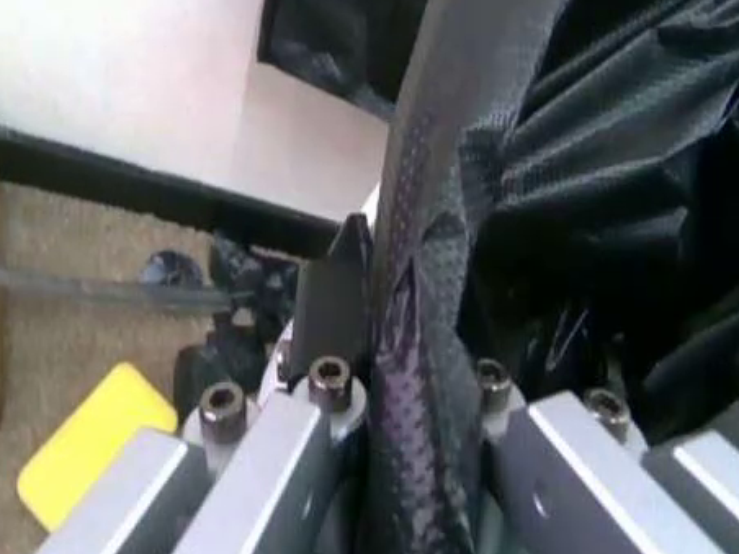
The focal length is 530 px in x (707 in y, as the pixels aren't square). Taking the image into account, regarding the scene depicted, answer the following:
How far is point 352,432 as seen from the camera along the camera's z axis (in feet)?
0.30

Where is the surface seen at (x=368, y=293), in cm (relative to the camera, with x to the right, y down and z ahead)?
(0.0, 0.2, 10.9)

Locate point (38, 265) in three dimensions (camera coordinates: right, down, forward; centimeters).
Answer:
(-31.0, -0.8, 47.2)

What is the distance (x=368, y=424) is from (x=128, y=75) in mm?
440

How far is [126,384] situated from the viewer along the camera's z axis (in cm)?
44.8

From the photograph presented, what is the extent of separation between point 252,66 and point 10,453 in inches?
12.24

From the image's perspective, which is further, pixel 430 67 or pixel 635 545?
pixel 430 67

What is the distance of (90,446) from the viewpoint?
41.6 centimetres

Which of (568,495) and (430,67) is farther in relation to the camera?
(430,67)

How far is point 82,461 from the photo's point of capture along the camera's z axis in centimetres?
40.9

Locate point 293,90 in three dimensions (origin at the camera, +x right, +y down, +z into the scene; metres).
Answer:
(-0.070, -0.130, 0.483)

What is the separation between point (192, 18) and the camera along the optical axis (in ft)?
1.39

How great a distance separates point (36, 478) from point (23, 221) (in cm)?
19.7

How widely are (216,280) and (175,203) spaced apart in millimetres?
74

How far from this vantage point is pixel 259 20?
433mm

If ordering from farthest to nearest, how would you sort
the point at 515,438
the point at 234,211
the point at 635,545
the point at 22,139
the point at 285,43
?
the point at 234,211
the point at 22,139
the point at 285,43
the point at 515,438
the point at 635,545

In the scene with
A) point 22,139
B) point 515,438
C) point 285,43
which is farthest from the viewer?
point 22,139

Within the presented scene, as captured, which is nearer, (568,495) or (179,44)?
(568,495)

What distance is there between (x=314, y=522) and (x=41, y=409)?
0.43 meters

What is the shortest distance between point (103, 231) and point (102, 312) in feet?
0.23

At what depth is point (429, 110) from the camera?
0.10 m

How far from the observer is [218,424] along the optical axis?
0.286 feet

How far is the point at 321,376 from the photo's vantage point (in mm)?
94
